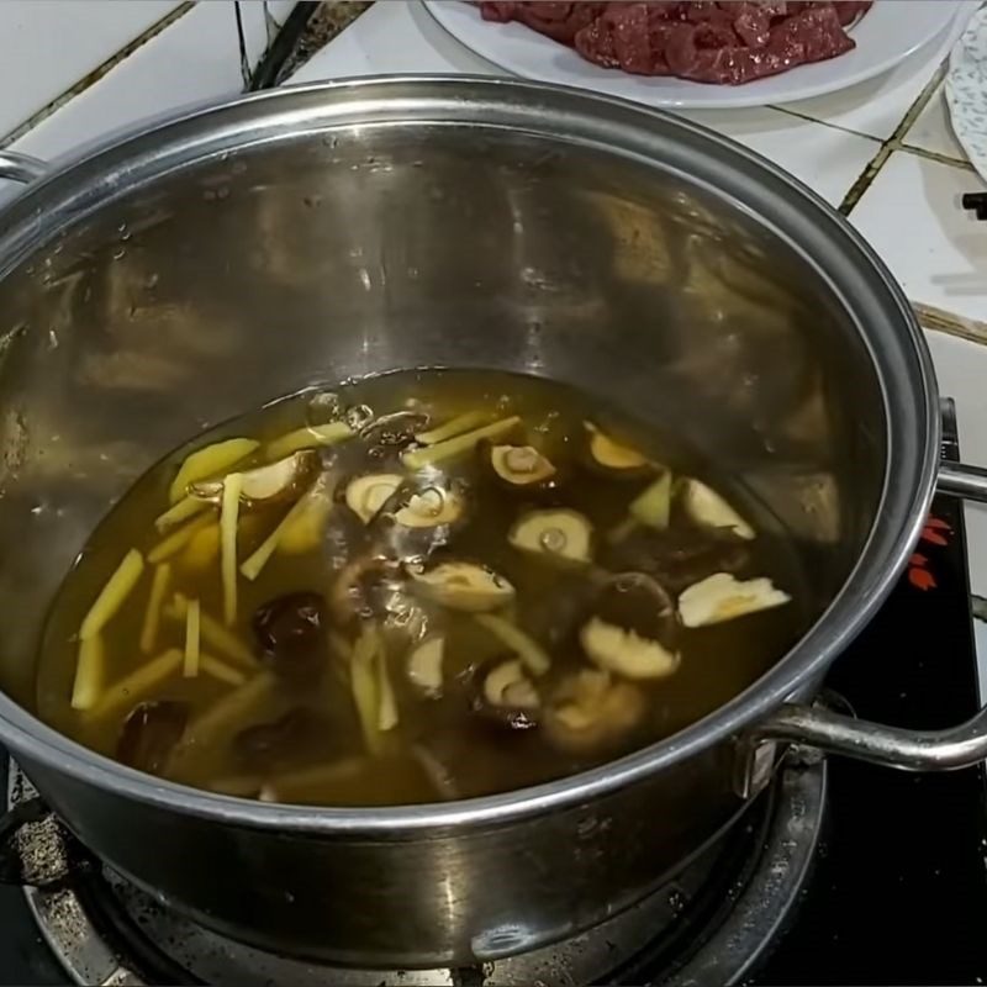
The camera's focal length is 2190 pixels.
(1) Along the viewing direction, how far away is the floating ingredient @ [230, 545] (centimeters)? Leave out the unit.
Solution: 57.2
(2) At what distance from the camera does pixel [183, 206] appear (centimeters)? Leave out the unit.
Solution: 55.6
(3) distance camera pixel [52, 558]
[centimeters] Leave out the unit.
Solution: 57.0
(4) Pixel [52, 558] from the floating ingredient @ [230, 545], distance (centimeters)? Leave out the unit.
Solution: 4.6
